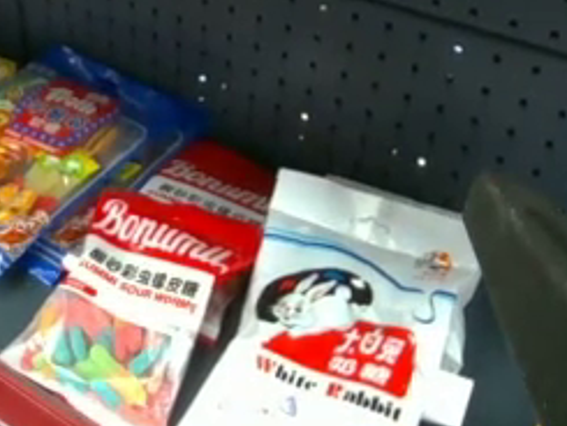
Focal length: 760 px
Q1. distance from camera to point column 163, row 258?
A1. about 520mm

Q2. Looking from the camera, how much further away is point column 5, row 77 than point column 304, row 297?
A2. about 184mm

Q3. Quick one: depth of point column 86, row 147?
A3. about 605mm

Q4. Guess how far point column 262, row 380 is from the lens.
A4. about 476mm

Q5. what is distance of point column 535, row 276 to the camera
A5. about 117mm

